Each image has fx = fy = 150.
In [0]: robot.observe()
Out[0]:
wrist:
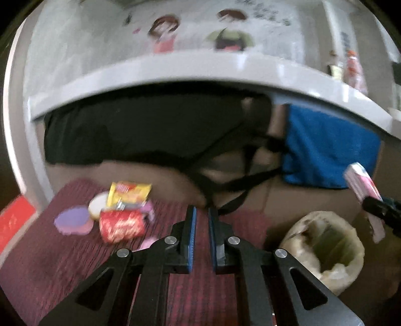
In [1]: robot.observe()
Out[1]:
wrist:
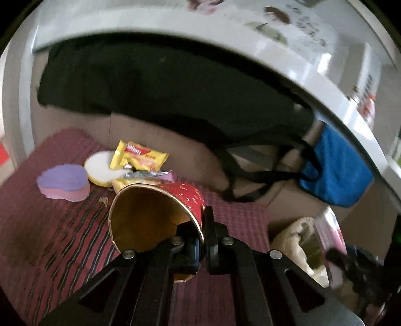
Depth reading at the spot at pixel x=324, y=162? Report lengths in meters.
Around 0.267m
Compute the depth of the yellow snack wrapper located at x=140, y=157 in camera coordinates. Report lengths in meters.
Around 0.286m
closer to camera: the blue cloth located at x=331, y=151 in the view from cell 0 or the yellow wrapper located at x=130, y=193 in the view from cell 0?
The blue cloth
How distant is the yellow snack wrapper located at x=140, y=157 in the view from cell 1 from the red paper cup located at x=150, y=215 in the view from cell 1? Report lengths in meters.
Around 0.180m
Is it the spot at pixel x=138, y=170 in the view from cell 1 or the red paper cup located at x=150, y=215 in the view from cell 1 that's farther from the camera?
The spot at pixel x=138, y=170 in the view from cell 1
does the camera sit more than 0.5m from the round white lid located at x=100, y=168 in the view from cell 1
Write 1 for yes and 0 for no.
0
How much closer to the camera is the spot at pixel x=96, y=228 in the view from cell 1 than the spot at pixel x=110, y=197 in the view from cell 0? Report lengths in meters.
0.142m
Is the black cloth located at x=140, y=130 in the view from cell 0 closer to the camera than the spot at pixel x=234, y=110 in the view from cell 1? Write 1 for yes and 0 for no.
0
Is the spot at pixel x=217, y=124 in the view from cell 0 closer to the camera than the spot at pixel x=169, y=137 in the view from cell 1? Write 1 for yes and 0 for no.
1
